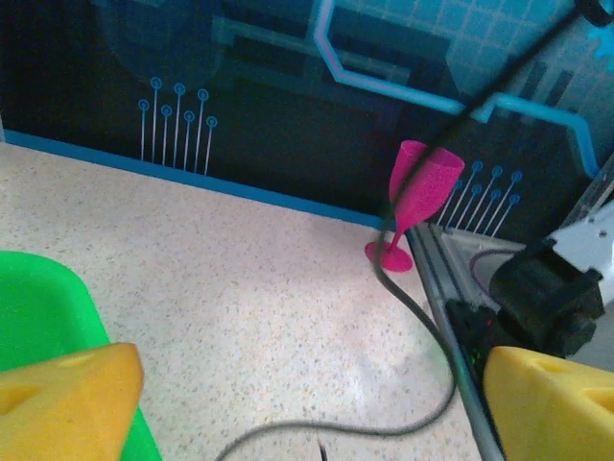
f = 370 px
> distance the spot at pixel 324,211 and the spot at pixel 104,295
Answer in cm. Leave out the unit.
37.2
> Can you tell if the spot at pixel 299,184 is closer to the camera than the spot at pixel 194,432?
No
> distance the spot at pixel 194,432 and the spot at pixel 204,189
Answer in cm. Leave out the unit.
38.9
> Depth estimate for the spot at pixel 104,295, please. Answer in cm. Leave out the unit.
37.2
> What distance separates the spot at pixel 358,109 from the spot at pixel 512,65? Answer in cm. Leave out the unit.
23.3
> Camera-to-spot at pixel 358,109 range? Answer in cm. Leave out the unit.
58.6
